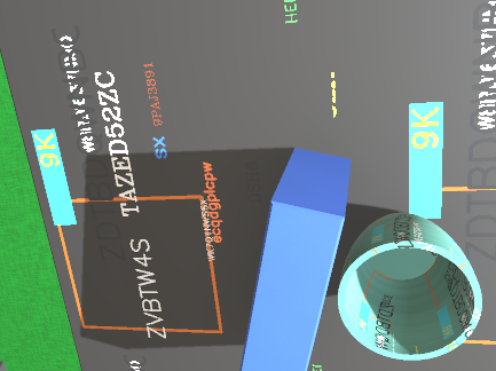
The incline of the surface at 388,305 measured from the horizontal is 78 degrees.
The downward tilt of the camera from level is 67 degrees.
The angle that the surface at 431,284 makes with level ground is 74 degrees.
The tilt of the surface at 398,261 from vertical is 90 degrees.
